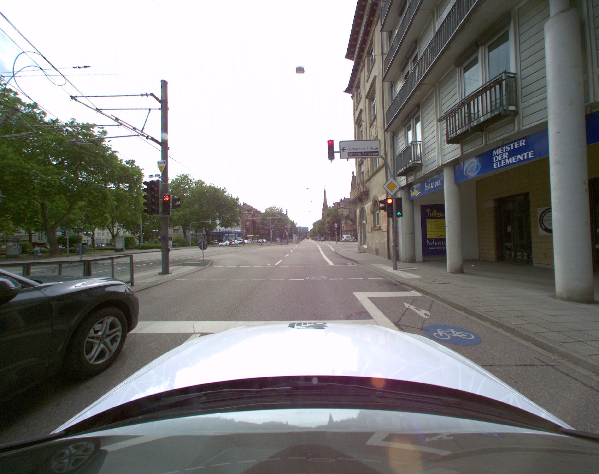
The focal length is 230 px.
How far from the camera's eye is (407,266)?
10586mm

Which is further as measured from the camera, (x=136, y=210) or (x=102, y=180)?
(x=136, y=210)

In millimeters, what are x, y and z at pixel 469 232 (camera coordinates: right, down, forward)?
(8886, -215, 11955)

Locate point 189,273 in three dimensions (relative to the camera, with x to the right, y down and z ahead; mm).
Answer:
(-4599, 1488, 9807)

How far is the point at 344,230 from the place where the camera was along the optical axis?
2880 inches

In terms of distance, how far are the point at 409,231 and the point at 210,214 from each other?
65.2 metres

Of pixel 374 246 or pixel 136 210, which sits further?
pixel 136 210

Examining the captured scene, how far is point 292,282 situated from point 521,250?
10348 mm

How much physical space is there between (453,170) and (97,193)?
39191mm

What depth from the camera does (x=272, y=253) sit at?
75.4ft

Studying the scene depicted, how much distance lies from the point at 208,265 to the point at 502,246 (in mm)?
14583

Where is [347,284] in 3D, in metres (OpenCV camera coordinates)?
(1.49, 1.45, 7.19)

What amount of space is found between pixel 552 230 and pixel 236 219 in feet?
257

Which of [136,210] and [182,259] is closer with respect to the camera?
[182,259]

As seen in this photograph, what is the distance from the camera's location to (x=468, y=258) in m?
11.9

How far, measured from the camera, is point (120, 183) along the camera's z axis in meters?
37.5

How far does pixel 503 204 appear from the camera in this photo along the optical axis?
1191 centimetres

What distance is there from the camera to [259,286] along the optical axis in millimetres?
7132

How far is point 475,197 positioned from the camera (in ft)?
39.1

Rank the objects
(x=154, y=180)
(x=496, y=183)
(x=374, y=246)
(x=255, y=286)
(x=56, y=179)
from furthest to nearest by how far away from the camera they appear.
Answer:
(x=56, y=179) > (x=374, y=246) > (x=496, y=183) > (x=154, y=180) > (x=255, y=286)

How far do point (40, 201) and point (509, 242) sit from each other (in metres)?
47.9

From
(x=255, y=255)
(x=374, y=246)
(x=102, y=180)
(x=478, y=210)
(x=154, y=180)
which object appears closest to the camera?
(x=154, y=180)

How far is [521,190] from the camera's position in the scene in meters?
9.43
